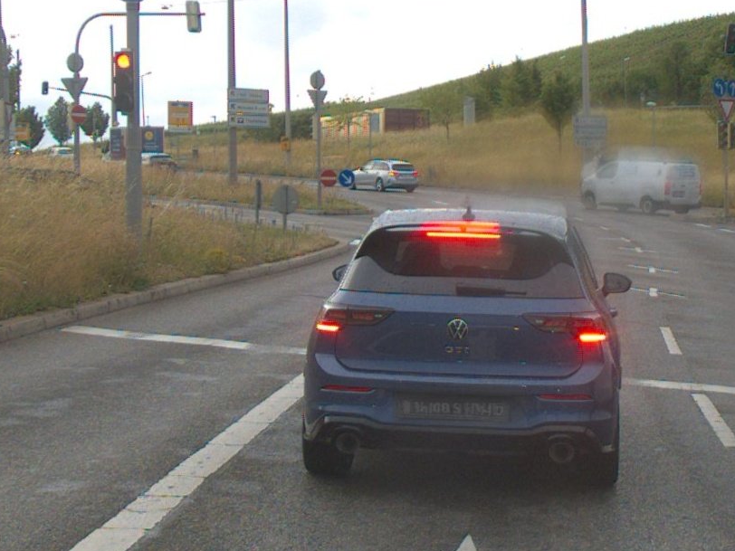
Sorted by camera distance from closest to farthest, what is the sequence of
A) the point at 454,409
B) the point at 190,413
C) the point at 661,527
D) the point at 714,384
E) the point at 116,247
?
the point at 661,527
the point at 454,409
the point at 190,413
the point at 714,384
the point at 116,247

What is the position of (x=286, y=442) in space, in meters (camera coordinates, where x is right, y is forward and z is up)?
(-0.51, 9.34, -1.01)

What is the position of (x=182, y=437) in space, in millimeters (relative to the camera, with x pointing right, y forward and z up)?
(-1149, 9249, -961)

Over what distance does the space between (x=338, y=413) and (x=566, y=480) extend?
1.21 meters

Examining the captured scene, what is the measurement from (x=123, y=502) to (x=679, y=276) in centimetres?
1993

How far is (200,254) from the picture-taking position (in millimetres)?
22844

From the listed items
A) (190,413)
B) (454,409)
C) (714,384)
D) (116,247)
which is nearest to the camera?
(454,409)

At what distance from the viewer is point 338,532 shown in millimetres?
7477

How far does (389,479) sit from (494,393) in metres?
0.69

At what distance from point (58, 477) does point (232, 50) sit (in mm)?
54360

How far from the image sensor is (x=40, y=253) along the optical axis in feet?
55.0

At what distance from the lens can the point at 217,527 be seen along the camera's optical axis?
7.04 metres

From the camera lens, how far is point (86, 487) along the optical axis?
7783 mm

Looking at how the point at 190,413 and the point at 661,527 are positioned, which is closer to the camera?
the point at 661,527

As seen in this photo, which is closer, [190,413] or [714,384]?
[190,413]

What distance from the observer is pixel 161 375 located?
12.2m

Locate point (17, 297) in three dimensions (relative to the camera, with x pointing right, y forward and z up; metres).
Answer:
(-3.49, 14.90, -0.20)

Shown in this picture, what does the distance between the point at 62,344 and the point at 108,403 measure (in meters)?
3.87

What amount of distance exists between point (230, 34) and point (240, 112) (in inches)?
123

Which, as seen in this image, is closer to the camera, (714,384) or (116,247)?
(714,384)

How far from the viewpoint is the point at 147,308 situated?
59.5 ft

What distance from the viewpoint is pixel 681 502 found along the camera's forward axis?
750cm

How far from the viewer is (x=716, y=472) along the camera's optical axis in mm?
8427
